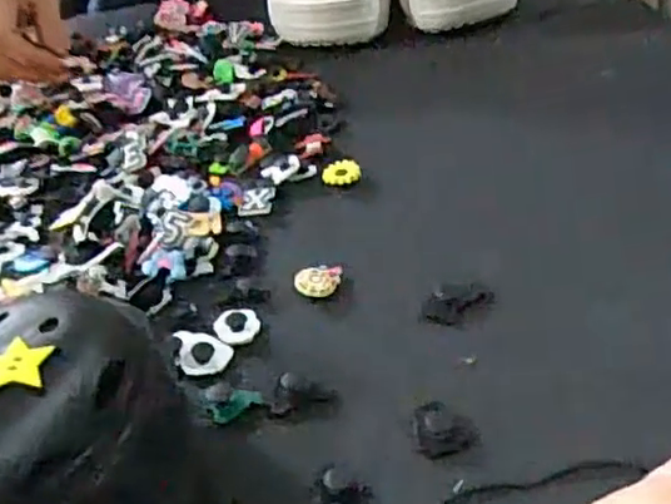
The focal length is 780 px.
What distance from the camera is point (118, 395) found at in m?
0.307

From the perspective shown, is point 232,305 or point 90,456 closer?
point 90,456

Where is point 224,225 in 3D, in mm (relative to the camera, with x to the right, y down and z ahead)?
(-68, -17, 482)

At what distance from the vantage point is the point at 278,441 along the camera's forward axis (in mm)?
350

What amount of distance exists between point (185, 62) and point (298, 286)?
0.327m

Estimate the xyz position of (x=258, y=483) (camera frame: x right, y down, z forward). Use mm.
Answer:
(-32, 98, 330)

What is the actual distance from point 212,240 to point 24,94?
1.001 ft

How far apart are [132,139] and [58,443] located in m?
0.325

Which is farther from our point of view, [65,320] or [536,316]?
[536,316]

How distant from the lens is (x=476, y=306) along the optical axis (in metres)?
0.409

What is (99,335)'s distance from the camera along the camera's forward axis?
0.313 m

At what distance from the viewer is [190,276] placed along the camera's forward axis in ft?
1.483

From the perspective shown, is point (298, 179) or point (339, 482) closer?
point (339, 482)

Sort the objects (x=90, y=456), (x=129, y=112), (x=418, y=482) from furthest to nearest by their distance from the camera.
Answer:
(x=129, y=112)
(x=418, y=482)
(x=90, y=456)

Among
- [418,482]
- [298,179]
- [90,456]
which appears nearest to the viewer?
[90,456]

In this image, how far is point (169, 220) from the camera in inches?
18.79

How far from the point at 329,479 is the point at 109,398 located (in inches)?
3.76

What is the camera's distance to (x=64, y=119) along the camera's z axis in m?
0.612

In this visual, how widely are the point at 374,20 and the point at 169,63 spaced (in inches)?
7.07

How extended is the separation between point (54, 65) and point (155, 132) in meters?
0.145

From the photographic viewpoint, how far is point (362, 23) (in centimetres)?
66.6

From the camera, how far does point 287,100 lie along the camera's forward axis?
584 millimetres

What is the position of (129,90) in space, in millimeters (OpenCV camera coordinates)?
(-165, -129, 631)
